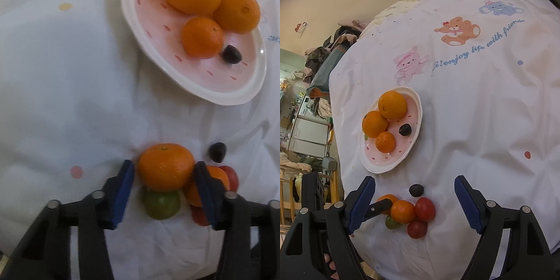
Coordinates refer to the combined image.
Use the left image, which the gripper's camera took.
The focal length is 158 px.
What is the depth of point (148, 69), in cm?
12.3
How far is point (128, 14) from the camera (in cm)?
9.3
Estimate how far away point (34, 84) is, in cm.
7.6
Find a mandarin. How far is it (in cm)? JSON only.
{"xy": [166, 166], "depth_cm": 10.6}
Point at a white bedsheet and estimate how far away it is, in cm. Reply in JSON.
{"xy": [48, 89], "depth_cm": 8.3}
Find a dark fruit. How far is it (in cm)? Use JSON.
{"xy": [217, 152], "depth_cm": 15.2}
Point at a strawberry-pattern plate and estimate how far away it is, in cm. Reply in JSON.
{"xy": [260, 84], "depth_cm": 16.1}
